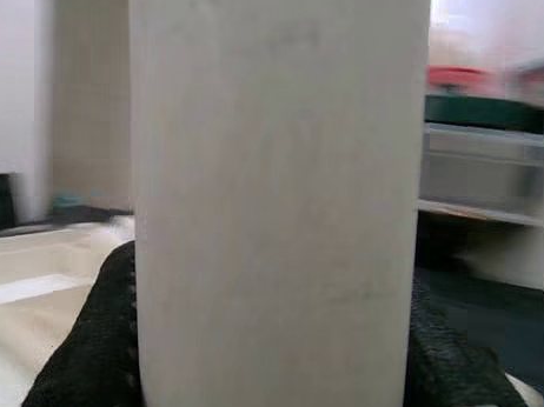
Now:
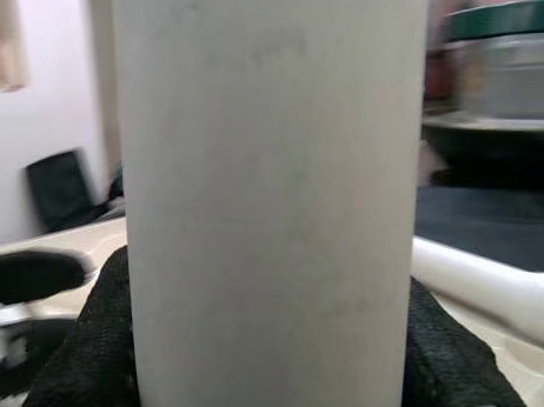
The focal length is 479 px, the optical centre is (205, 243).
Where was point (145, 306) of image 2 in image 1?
moved
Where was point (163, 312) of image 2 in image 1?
moved
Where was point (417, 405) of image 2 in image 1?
on the gripper
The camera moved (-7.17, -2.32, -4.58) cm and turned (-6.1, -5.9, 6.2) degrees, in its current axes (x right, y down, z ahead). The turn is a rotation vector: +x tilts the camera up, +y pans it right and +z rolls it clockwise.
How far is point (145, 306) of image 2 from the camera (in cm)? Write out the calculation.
In image 1: it moved, so can't triangulate
Depth ≈ 5.8 cm
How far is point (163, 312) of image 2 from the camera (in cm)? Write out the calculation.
In image 1: it moved, so can't triangulate
Depth ≈ 5.6 cm
